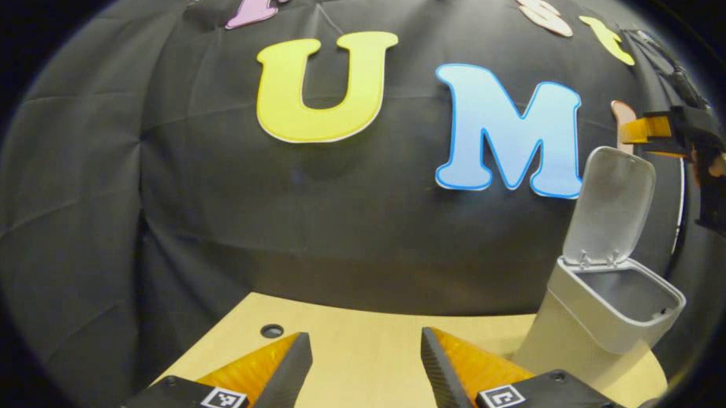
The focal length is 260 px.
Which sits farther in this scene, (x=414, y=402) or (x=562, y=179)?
(x=562, y=179)

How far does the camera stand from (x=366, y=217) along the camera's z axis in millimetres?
551

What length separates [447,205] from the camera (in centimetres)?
51.4

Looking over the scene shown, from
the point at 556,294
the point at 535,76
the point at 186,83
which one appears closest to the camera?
the point at 556,294

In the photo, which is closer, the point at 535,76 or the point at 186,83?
the point at 535,76

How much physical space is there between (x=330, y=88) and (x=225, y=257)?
0.579m

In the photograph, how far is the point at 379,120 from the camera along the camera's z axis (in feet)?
1.667

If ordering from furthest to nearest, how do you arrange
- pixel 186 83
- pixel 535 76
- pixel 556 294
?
pixel 186 83 > pixel 535 76 > pixel 556 294

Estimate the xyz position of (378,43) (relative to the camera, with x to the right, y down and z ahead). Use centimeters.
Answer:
(3.5, -42.3, 47.1)

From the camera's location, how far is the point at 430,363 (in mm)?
109

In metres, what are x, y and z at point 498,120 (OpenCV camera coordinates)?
(0.283, -0.208, 0.452)

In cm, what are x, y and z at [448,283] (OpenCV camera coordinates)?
(20.7, 21.4, 55.5)

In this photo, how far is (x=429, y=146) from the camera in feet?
1.648

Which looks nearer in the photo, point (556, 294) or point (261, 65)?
point (556, 294)

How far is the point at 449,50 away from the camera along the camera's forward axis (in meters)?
0.448

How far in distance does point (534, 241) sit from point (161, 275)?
46.71 inches

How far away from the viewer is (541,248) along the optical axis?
0.470m

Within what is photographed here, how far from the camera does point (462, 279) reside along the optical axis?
1.783 ft

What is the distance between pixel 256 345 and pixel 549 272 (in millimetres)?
729

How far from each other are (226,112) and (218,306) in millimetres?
674

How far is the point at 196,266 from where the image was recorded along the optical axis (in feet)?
2.143

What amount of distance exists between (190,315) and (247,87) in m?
0.902

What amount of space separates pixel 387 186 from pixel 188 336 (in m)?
1.053
